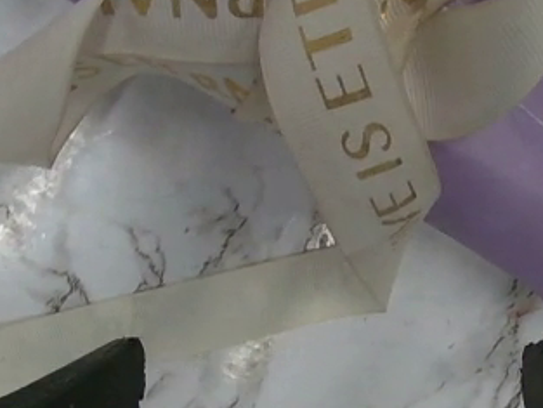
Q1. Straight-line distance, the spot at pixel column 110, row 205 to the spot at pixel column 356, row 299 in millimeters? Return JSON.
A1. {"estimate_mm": 83}

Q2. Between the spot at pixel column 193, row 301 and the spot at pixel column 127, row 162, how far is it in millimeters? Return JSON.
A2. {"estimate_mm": 48}

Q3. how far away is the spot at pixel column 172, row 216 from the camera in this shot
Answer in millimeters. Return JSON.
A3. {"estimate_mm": 213}

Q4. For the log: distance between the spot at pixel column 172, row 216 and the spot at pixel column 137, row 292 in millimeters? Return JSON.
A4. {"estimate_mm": 28}

